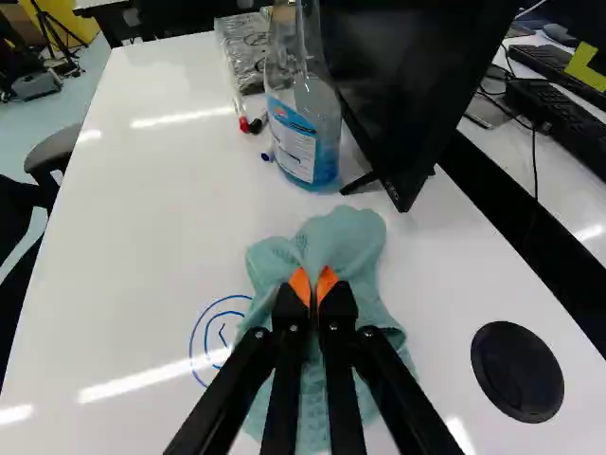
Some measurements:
From the viewpoint of this photo, the green towel at (346, 238) is 21cm away.
Measured point to point, the round black cover at (518, 373) and the monitor at (388, 77) are 32cm apart.
The camera sees the round black cover at (518, 373) at a depth of 21cm.
The camera sees the white worktop at (171, 218) at a depth of 32cm.
